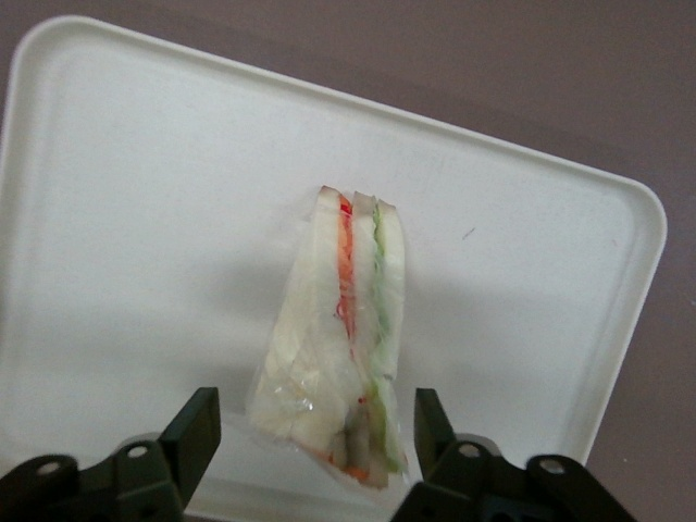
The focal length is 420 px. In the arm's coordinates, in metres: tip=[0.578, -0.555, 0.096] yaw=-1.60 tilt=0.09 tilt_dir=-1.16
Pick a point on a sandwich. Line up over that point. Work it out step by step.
Sandwich: at (343, 338)
Spot straight below the gripper: (318, 361)
Offset right in the picture ~ 0.013 m
Offset up in the picture ~ 0.011 m
Picture right, in the arm's axes = (cos(yaw), sin(yaw)) = (cos(-1.60), sin(-1.60)) = (-0.029, -1.000)
Picture up, in the arm's axes = (-sin(yaw), cos(yaw)) = (1.000, -0.029)
Move = offset right * picture right + offset up * picture up = 0.013 * (-0.029, -1.000) + 0.011 * (1.000, -0.029) = (0.011, -0.013) m
New position = tip + move = (0.578, -0.555) + (0.011, -0.013) = (0.589, -0.568) m
Length of the move = sqrt(0.011**2 + (-0.013)**2) = 0.017 m
Lined up before moving (within 0.02 m)? 0.017 < 0.02, so yes
